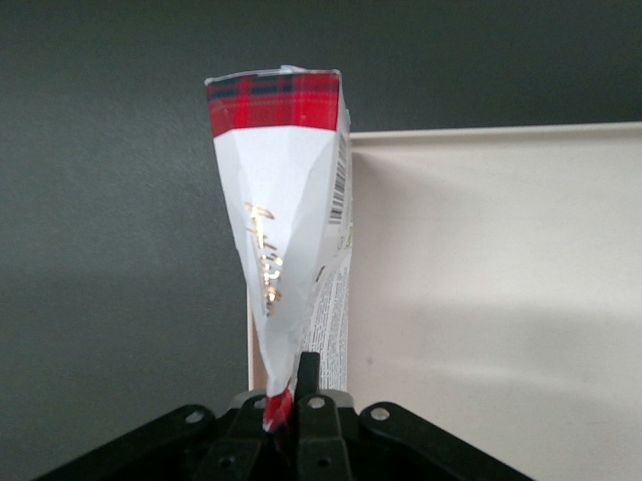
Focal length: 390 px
Next, the distance between the point at (237, 433) and the point at (369, 65). In mm, please.
=> ~203 millimetres
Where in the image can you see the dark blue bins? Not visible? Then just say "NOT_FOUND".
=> NOT_FOUND
At which pixel can you see a cream tray, and how far away, in mm? Not visible? Then just say "NOT_FOUND".
=> (483, 300), 217 millimetres
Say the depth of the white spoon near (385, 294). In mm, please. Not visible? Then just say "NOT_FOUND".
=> NOT_FOUND
If I'm looking through this camera, how far away is the point at (33, 426) (mm)?
=> ~242 millimetres
